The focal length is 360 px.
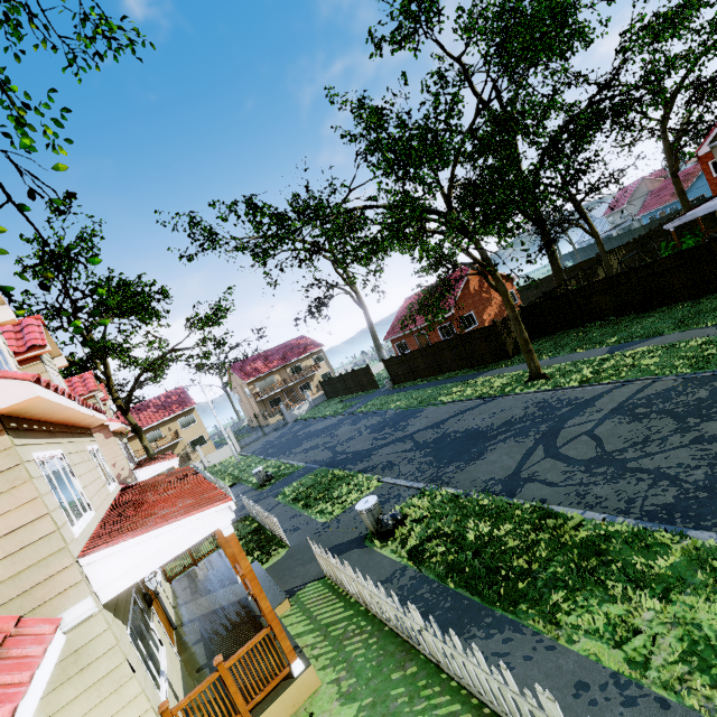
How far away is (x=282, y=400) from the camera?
51688mm

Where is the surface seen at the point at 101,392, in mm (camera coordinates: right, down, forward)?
(-14142, 1879, 19719)

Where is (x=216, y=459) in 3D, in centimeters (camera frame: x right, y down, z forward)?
(-1452, 1038, 3672)

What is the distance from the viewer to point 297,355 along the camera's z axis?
53.9 metres

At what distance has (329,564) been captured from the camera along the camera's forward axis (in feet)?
26.9

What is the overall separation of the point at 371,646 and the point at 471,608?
75.0 inches

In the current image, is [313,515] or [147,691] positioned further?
[313,515]

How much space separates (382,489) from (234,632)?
20.5 feet

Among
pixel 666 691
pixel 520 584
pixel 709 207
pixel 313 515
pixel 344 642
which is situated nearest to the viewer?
pixel 666 691

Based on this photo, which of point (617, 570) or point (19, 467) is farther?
point (617, 570)

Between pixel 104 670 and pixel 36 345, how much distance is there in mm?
7939

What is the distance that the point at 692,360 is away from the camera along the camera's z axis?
11344 mm

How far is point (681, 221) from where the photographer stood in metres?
22.2

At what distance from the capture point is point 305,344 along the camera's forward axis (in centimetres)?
5681

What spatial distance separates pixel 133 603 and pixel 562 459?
1019 cm

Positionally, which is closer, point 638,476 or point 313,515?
point 638,476

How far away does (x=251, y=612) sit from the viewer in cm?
818

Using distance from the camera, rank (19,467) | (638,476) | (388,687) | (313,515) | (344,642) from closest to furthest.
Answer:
(19,467), (388,687), (344,642), (638,476), (313,515)

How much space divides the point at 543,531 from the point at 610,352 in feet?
36.8

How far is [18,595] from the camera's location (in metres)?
4.50

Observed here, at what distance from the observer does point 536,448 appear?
34.9 ft

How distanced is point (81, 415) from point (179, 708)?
601 centimetres

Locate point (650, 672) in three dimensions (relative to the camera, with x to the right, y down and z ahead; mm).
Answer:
(3472, 3739, 4266)
